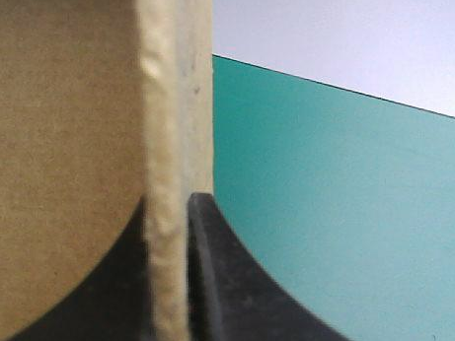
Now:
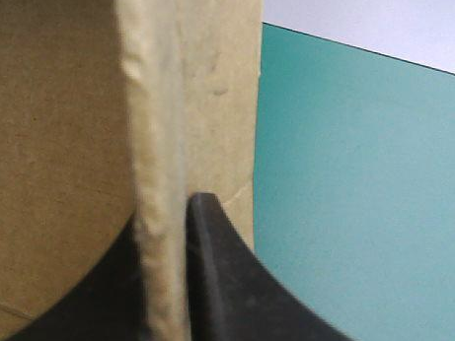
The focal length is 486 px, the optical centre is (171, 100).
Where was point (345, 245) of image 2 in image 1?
[278, 261]
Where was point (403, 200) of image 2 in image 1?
[331, 218]
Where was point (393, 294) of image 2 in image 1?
[318, 305]
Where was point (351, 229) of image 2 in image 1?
[284, 246]
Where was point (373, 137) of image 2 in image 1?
[308, 161]
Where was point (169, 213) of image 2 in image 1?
moved
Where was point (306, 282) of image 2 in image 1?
hidden
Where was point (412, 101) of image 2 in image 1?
[344, 127]
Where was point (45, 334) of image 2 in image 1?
on the gripper
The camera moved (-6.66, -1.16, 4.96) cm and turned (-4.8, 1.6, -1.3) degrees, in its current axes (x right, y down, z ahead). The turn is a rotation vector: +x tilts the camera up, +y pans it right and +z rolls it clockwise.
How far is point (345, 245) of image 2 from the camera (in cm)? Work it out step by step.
Match in image 1: (278, 261)
Lens distortion: small
Corrected for the turn = (278, 261) rotated by (4.8, -1.6, 1.3) degrees = (258, 218)
Shift in x = 258 - 345 = -87 px
Pixels from centre = 258 - 171 = 87 px
Depth = (focal length · move right - pixels from centre · move ahead) / shift = (486 · (-6.66) - 87 · 4.96) / (-87) = (-3236.76 - 431.52) / (-87) = -3668.28 / (-87) = 42.2 cm
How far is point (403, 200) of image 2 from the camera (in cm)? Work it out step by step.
Match in image 1: (331, 218)
Lens distortion: small
Corrected for the turn = (331, 218) rotated by (4.8, -1.6, 1.3) degrees = (311, 178)
Shift in x = 311 - 403 = -92 px
Pixels from centre = 311 - 171 = 140 px
Depth = (focal length · move right - pixels from centre · move ahead) / shift = (486 · (-6.66) - 140 · 4.96) / (-92) = (-3236.76 - 694.4) / (-92) = -3931.16 / (-92) = 42.7 cm
